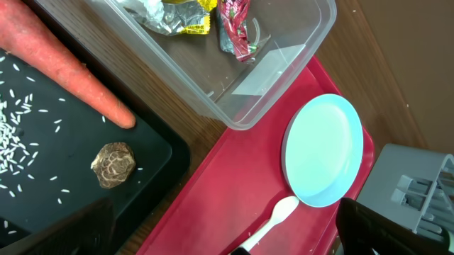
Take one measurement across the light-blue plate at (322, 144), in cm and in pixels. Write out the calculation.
True span ≈ 18.4 cm
Opposite edges: (322, 95), (322, 206)
Span in the image = 206 - 95 = 111 px
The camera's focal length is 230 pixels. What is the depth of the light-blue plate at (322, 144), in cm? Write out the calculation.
Depth = focal length * true span / span in the image = 230 * 18.4 / 111 = 38.1 cm
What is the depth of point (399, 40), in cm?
42.4
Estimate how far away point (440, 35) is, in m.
0.38
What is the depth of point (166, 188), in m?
0.24
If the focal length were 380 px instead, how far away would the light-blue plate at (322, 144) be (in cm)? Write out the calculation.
Depth = focal length * true span / span in the image = 380 * 18.4 / 111 = 63.0 cm
